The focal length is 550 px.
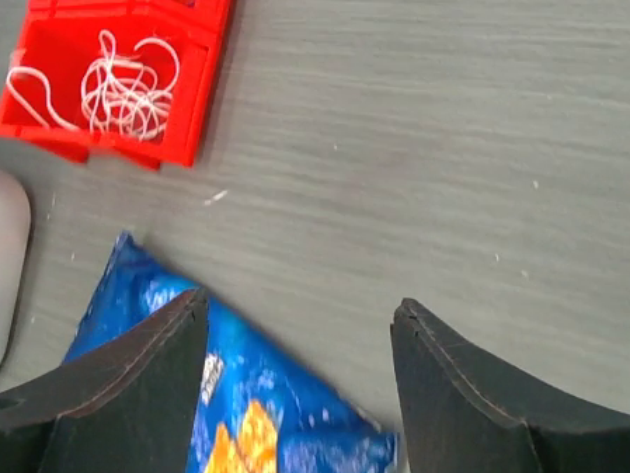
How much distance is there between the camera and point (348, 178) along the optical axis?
431 millimetres

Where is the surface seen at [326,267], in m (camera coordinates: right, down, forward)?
(0.009, 0.024, 0.422)

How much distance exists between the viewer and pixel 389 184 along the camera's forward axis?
41.9cm

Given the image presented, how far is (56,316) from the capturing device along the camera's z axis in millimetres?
507

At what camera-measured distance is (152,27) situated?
46.4 cm

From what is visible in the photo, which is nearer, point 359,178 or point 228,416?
point 228,416

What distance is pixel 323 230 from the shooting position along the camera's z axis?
0.43m

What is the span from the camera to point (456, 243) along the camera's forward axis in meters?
0.39

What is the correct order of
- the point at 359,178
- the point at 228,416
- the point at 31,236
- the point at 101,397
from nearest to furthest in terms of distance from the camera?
the point at 101,397
the point at 228,416
the point at 359,178
the point at 31,236

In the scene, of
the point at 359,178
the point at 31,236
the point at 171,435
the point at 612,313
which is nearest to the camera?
the point at 171,435

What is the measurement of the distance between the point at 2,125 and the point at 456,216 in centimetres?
39.0

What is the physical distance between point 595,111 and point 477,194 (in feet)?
0.31

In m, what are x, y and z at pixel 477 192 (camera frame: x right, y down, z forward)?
(0.116, -0.031, 0.394)

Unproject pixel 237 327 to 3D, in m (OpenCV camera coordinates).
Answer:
(-0.059, 0.069, 0.416)

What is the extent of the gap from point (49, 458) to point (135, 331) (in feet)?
0.17

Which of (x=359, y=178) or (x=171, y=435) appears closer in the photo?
(x=171, y=435)

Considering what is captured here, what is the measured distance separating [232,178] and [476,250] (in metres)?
0.21

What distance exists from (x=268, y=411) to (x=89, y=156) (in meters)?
0.31

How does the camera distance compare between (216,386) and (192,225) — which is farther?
(192,225)

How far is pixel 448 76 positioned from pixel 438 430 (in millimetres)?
366

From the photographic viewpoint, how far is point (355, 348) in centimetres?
40.1

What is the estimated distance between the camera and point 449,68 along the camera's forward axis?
1.379 ft

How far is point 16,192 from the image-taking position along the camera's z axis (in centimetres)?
52.3
